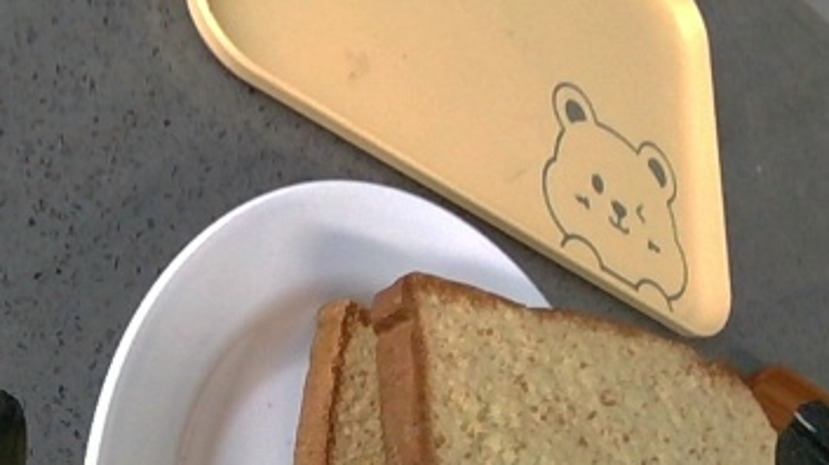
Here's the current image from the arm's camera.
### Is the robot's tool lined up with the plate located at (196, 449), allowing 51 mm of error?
No

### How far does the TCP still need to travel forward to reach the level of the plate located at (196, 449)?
110 mm

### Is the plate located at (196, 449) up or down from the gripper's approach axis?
Down

